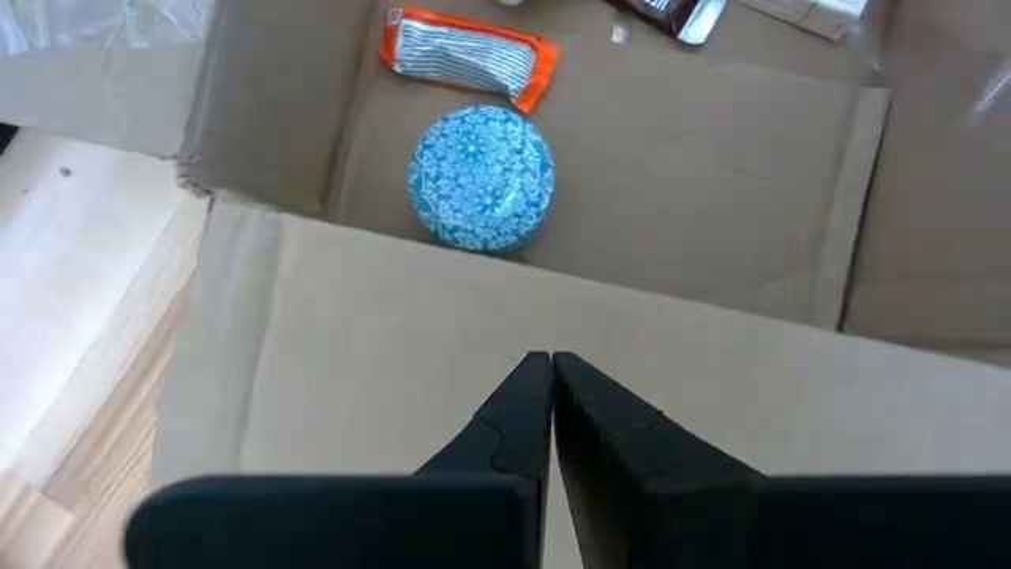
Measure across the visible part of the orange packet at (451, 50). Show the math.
Real span: about 8.7 cm
Edge pixels: (385, 29), (550, 81)
Span in pixels = sqrt((550 - 385)^2 + (81 - 29)^2) = 173 px
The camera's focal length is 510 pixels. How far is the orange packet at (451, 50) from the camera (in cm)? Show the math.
Distance = focal length * real span / span in pixels = 510 * 8.7 / 173 = 25.6 cm
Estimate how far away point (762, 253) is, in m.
0.251
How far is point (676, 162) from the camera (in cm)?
25.6
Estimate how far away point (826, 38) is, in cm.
25.9
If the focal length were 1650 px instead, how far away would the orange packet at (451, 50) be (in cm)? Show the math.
Distance = focal length * real span / span in pixels = 1650 * 8.7 / 173 = 83.0 cm
